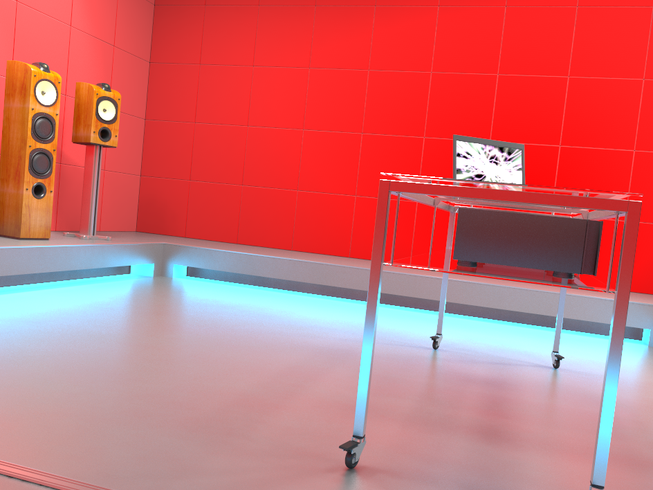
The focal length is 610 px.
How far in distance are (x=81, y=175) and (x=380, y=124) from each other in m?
2.36

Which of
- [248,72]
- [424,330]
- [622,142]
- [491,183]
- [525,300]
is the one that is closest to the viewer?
[491,183]

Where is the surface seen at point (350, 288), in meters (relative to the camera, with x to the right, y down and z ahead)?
(0.17, 0.31, 4.34)

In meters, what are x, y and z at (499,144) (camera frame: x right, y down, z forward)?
(0.75, -0.43, 2.65)

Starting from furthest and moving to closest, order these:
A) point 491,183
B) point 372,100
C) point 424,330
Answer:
1. point 372,100
2. point 424,330
3. point 491,183

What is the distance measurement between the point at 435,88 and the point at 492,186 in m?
3.53

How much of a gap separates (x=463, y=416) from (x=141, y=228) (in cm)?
425

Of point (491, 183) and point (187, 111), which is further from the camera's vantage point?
point (187, 111)

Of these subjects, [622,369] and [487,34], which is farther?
[487,34]

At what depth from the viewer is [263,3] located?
5138 mm

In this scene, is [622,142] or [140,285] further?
[622,142]

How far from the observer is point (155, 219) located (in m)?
5.49

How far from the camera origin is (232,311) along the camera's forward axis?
11.1 feet

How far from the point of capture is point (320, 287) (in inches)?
173

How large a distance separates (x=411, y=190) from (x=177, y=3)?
185 inches

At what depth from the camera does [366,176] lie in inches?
193

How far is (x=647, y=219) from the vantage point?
430cm

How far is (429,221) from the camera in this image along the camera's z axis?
4758 millimetres

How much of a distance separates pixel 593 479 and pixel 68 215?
432 cm

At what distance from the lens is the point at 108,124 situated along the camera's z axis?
4.22 metres

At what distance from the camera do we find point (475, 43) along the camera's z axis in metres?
4.63

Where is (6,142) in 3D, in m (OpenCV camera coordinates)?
(-1.89, -0.60, 3.67)

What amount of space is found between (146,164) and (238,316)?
2.77m
